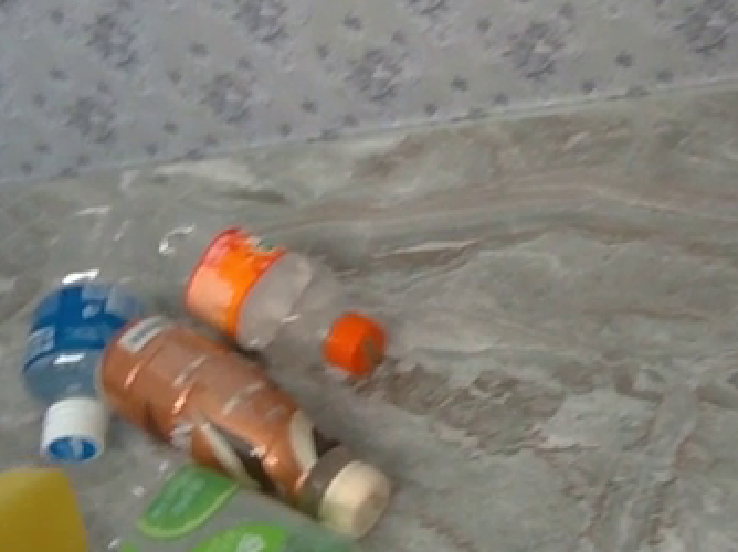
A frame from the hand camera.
Operator: To slide the blue bottle near 78,319 to the horizontal centre of the photo, which way should it move, right or left?
[A] left [B] right
Robot: [B]
Operator: Which half of a non-mirrored copy of this photo contains the blue bottle near 78,319, right or left?
[A] left [B] right
Robot: [A]
